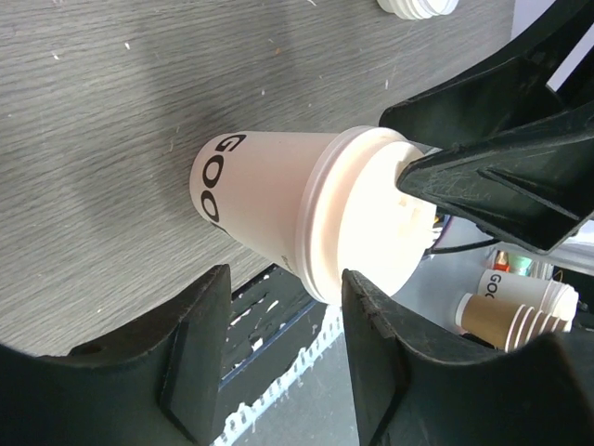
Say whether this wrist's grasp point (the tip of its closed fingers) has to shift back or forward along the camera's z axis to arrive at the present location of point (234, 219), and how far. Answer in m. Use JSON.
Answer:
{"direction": "forward", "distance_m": 0.062}

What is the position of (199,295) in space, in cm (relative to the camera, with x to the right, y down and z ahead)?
(-2.7, 1.9, 10.8)

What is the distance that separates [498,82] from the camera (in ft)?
0.693

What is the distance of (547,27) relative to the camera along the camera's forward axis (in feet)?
0.659

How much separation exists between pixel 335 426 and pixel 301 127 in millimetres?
353

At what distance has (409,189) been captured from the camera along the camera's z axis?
0.183 metres

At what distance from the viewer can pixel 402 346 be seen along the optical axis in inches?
2.89

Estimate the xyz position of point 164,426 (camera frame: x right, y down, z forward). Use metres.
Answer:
(-0.024, 0.037, 0.072)

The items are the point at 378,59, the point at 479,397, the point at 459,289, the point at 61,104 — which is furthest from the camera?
the point at 459,289

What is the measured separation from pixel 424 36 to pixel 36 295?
407mm

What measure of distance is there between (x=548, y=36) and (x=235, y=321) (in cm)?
26.0

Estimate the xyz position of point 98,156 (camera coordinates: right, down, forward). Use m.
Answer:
(-0.100, -0.033, 0.200)

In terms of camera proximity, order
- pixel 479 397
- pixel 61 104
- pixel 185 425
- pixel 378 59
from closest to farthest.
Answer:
1. pixel 479 397
2. pixel 185 425
3. pixel 61 104
4. pixel 378 59

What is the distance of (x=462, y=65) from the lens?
496 millimetres

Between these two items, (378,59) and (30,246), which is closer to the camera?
(30,246)

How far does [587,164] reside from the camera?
17.2 centimetres

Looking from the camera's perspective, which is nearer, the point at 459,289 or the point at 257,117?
the point at 257,117

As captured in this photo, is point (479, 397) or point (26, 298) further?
point (26, 298)

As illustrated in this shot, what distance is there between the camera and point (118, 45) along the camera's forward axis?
0.195m

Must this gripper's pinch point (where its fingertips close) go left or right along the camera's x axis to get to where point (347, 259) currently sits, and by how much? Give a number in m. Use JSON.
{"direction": "right", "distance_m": 0.026}

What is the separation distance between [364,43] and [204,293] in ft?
0.978

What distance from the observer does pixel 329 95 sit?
1.054ft

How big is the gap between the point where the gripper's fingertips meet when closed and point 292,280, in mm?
198

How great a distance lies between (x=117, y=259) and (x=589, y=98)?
0.835ft

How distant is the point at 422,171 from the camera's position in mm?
177

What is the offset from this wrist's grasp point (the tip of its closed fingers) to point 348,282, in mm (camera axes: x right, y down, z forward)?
(21, 0, -22)

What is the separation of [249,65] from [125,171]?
0.105 m
